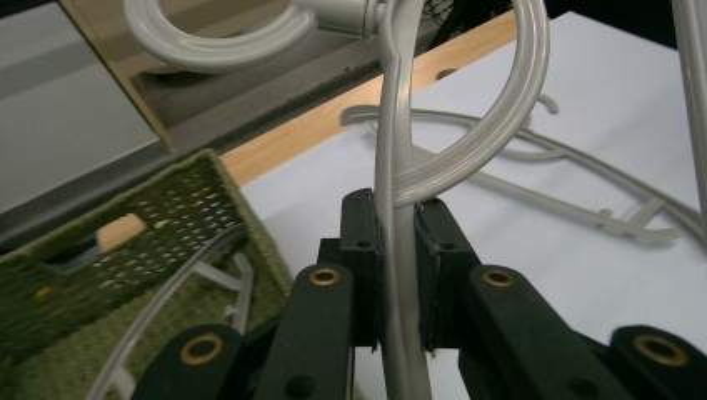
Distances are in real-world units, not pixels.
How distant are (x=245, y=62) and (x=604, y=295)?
35.6cm

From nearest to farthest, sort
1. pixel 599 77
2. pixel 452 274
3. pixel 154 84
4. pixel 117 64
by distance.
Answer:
pixel 452 274 < pixel 599 77 < pixel 117 64 < pixel 154 84

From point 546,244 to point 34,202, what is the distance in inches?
62.27

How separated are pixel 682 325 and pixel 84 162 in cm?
157.7

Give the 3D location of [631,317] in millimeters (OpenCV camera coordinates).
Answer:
(235, 100, 305)

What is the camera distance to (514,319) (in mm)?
60

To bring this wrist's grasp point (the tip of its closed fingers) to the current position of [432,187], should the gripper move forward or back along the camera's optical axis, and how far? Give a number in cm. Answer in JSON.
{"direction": "back", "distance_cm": 1.8}

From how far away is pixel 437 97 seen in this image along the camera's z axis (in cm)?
51.3

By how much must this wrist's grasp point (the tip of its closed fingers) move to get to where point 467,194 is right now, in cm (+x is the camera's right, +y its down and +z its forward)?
(11.7, -1.4, 29.1)

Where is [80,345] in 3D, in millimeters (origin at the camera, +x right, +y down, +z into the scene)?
(-260, 139, 342)

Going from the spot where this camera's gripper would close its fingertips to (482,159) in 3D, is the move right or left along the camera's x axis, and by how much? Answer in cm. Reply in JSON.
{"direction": "right", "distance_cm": 2.4}

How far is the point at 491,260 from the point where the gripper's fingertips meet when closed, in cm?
27.4

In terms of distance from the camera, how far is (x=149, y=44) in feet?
0.324

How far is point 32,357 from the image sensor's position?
13.39 inches

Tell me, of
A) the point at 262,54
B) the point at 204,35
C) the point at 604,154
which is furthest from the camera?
the point at 204,35

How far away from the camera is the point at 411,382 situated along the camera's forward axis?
7.7 centimetres

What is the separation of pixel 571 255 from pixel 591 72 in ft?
1.018

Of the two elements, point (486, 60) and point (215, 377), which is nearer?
point (215, 377)

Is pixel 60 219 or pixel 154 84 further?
pixel 154 84

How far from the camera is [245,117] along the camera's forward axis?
1523mm

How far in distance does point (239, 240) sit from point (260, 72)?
1511 mm

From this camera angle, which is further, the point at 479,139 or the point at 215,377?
the point at 479,139

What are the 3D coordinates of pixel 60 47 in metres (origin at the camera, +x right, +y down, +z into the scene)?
(-0.862, -0.449, 1.056)

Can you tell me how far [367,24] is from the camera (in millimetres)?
114

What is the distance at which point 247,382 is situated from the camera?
6.1 centimetres

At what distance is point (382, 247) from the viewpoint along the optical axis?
89mm

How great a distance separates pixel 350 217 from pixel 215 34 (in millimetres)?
1436
